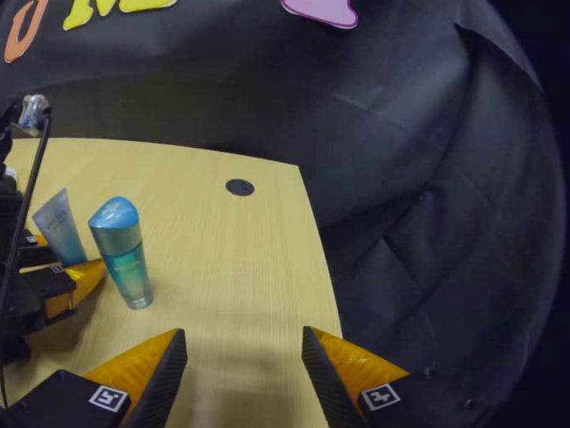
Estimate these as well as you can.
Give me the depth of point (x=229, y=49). Approximately 0.441 metres.
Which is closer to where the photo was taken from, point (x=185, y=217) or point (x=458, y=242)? Point (x=185, y=217).
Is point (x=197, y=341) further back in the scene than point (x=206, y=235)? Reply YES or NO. NO.
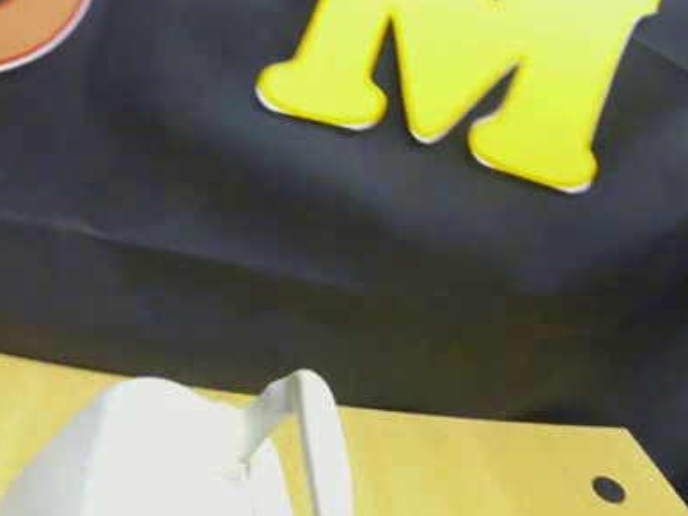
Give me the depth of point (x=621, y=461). Approximately 0.683 metres.
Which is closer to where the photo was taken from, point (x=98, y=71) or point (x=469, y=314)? Point (x=98, y=71).
